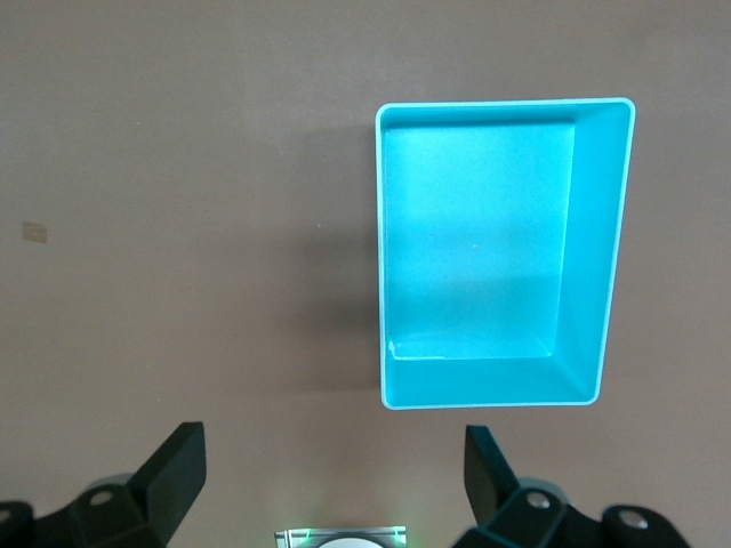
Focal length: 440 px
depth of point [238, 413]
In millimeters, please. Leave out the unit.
604
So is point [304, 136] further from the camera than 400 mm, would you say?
yes
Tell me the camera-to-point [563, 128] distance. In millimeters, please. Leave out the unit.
505
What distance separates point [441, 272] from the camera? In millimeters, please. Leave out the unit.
551
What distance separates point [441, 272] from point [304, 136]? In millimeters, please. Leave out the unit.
231
